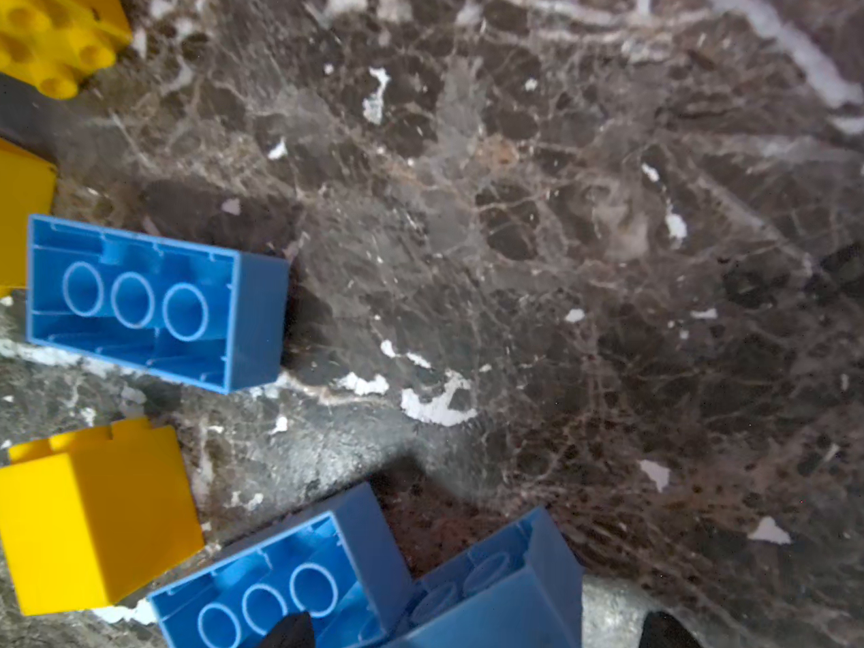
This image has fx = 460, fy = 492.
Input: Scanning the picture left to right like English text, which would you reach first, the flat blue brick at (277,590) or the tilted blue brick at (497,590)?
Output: the flat blue brick
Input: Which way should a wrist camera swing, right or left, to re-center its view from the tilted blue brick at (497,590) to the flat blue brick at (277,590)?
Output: left
